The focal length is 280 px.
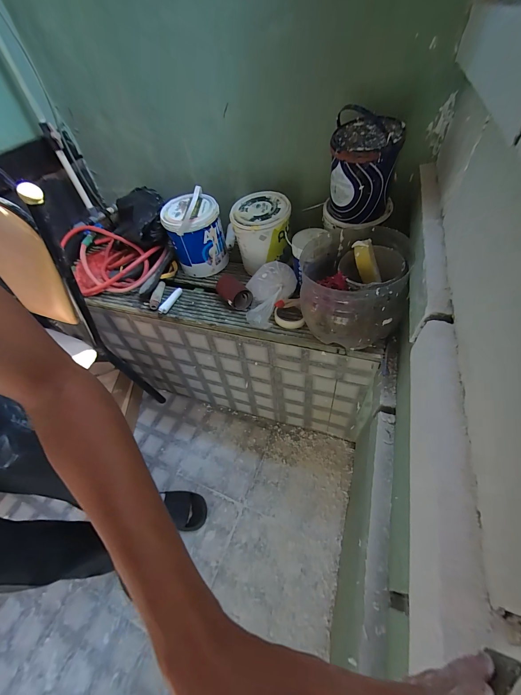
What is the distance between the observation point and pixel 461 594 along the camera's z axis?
0.217 meters

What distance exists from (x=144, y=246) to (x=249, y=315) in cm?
42.0

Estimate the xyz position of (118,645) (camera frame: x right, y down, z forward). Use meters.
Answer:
(-0.392, 0.825, 0.770)

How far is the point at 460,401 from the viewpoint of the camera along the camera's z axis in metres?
0.312

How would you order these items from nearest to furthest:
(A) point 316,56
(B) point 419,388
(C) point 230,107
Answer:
(B) point 419,388 < (A) point 316,56 < (C) point 230,107

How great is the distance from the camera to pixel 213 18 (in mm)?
522

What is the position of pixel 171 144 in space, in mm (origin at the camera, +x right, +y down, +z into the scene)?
(-271, -622, 854)

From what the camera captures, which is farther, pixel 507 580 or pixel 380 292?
pixel 380 292

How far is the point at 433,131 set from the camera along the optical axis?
2.056ft

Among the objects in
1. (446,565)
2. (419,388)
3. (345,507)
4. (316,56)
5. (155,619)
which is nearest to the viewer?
(155,619)

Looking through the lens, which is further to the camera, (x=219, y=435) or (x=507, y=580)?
(x=219, y=435)

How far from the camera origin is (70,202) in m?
0.965

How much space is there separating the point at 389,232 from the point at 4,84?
3.635 ft

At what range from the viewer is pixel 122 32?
0.694 m

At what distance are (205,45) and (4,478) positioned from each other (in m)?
0.924

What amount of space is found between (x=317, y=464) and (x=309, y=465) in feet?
0.108

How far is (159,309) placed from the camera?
0.827 metres

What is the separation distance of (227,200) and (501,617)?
102.5 centimetres

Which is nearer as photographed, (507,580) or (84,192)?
(507,580)

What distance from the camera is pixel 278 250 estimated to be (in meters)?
0.803

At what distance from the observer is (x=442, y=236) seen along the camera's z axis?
505 millimetres

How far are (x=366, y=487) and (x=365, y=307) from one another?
0.673 meters

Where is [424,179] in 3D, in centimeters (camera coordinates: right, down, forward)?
(39.1, -40.3, 66.7)
